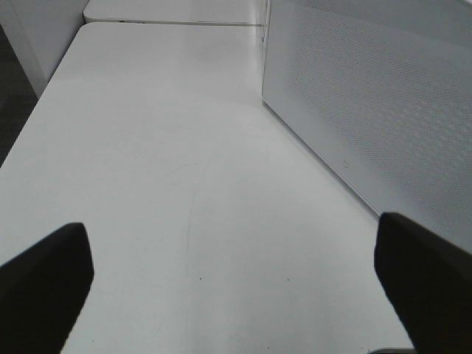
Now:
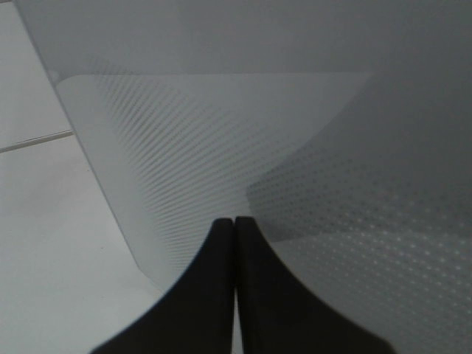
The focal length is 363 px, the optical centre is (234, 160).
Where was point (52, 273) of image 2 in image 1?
[218, 86]
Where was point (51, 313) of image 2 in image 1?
[217, 101]
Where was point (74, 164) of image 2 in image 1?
[232, 38]
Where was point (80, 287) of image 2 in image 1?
[231, 95]
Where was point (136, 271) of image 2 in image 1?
[260, 98]
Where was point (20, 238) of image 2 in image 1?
[201, 67]
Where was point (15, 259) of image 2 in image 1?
[199, 75]
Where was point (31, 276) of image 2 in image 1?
[207, 84]
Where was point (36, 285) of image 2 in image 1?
[210, 89]
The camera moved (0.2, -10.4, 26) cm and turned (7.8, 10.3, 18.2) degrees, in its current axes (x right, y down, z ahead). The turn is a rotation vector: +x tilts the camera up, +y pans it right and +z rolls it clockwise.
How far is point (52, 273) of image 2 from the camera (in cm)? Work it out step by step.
Match in image 1: (218, 86)
Lens distortion: small
Without the rotation = (218, 86) rotated by (-7.8, -10.3, -18.2) degrees = (138, 153)
Disparity in y = 153 - 273 = -120 px
Pixels from centre = 153 - 160 = -7 px
Depth = (focal length × move down - pixels from centre × move ahead) / disparity = (363 × (-10.4) - (-7) × 26) / (-120) = (-3775.2 - (-182)) / (-120) = -3593.2 / (-120) = 29.9 cm
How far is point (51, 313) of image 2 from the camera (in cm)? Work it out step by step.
Match in image 1: (217, 101)
Lens distortion: small
Without the rotation = (217, 101) rotated by (-7.8, -10.3, -18.2) degrees = (142, 168)
Disparity in y = 168 - 313 = -145 px
Pixels from centre = 168 - 160 = 8 px
Depth = (focal length × move down - pixels from centre × move ahead) / disparity = (363 × (-10.4) - 8 × 26) / (-145) = (-3775.2 - 208) / (-145) = -3983.2 / (-145) = 27.5 cm
